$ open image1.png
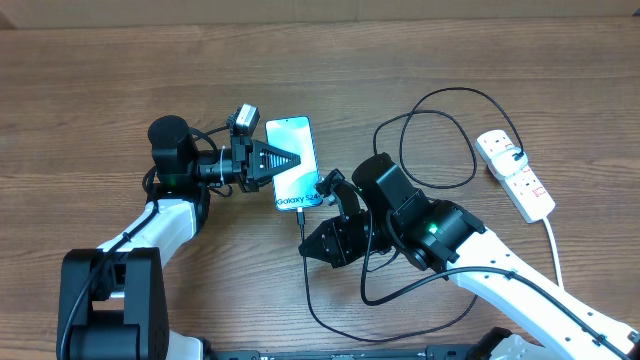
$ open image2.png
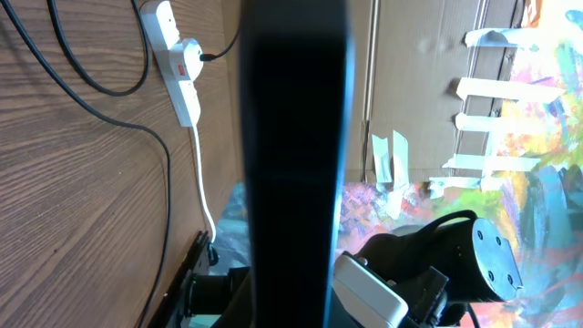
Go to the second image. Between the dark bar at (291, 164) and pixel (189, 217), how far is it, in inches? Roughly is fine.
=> 23 inches
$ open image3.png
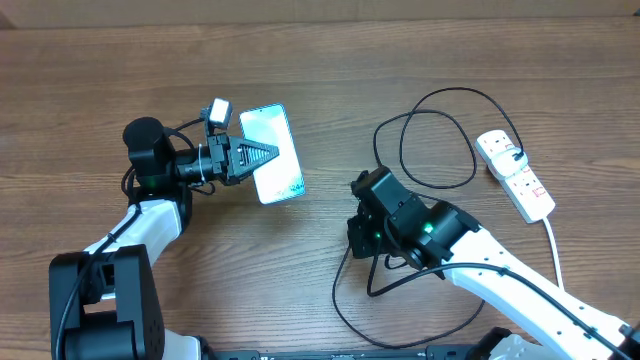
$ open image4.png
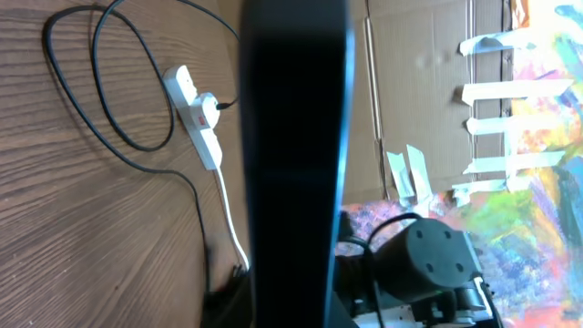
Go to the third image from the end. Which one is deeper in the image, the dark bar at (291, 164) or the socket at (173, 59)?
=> the socket
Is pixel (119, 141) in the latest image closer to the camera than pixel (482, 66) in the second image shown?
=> yes
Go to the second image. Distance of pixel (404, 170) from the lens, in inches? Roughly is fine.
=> 41 inches
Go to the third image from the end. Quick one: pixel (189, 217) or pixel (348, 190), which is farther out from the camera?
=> pixel (348, 190)
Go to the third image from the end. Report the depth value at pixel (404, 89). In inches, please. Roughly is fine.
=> 37 inches
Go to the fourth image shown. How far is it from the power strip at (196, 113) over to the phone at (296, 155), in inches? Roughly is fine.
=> 19 inches
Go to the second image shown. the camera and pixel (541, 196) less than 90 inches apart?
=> yes
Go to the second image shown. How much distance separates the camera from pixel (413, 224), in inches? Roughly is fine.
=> 45 inches
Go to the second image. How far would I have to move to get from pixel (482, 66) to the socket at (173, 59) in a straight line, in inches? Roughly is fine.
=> 36 inches
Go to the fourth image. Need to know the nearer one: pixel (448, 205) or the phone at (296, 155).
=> the phone at (296, 155)
